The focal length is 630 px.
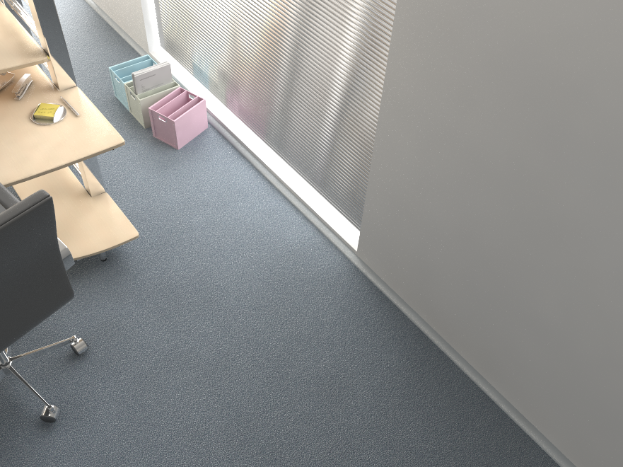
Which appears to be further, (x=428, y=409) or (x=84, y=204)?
(x=84, y=204)

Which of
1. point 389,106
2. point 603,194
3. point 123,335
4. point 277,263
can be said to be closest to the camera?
point 603,194

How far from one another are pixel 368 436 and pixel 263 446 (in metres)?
0.40

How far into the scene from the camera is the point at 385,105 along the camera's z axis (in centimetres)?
229

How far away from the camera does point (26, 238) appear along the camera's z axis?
174cm

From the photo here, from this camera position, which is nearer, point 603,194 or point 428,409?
point 603,194

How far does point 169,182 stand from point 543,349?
2001 mm

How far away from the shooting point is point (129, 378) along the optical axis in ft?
8.20

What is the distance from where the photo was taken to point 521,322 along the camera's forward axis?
2.20m

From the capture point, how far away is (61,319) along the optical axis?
2669 millimetres

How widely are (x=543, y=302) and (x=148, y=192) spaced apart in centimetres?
200

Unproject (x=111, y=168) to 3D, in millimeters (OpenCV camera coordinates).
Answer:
(-1045, -338, 3301)

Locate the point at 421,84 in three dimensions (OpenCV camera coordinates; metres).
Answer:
(0.37, -0.50, 2.09)

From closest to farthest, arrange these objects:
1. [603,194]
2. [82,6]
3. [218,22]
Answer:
[603,194]
[218,22]
[82,6]

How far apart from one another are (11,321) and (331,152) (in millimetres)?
1510

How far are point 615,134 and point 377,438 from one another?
140cm

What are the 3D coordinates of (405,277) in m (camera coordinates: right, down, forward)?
(0.40, 0.19, 2.69)

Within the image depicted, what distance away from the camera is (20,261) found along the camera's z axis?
1.81 metres

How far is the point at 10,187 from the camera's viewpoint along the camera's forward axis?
10.4ft

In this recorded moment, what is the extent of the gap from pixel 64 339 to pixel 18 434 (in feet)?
1.36

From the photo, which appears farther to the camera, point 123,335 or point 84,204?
point 84,204

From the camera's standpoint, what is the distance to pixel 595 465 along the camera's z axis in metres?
2.22

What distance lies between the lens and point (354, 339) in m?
2.67
